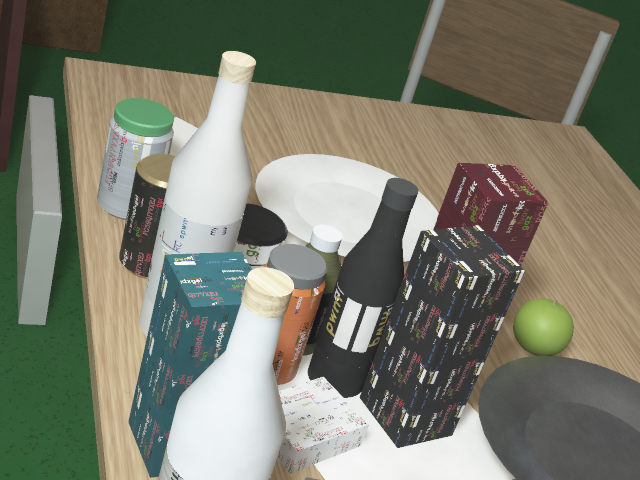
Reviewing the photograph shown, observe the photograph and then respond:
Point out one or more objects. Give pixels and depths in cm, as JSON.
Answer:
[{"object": "bottle", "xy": [235, 396], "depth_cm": 69.2}]

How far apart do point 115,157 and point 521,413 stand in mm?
518

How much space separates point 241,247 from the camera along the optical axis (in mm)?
1202

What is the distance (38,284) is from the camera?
2.280m

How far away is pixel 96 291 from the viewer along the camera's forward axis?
1.109 metres

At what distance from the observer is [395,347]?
101.6 centimetres

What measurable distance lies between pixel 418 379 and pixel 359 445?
0.288 feet

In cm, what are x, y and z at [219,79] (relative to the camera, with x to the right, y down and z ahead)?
(-8.8, -14.1, 94.4)

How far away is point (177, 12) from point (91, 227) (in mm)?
2944

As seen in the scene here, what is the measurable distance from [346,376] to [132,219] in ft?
0.912

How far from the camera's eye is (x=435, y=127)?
1.667 m

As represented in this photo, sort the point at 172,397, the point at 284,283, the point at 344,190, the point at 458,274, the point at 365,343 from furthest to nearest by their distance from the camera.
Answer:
the point at 344,190 → the point at 365,343 → the point at 458,274 → the point at 172,397 → the point at 284,283

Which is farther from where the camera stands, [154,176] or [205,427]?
[154,176]

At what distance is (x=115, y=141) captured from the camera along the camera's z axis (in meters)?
1.182

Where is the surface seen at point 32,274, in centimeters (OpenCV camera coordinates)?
(-60.5, 7.3, 226.2)

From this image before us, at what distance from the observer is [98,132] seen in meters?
1.384

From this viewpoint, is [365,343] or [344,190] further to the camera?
[344,190]

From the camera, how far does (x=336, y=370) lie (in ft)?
3.449
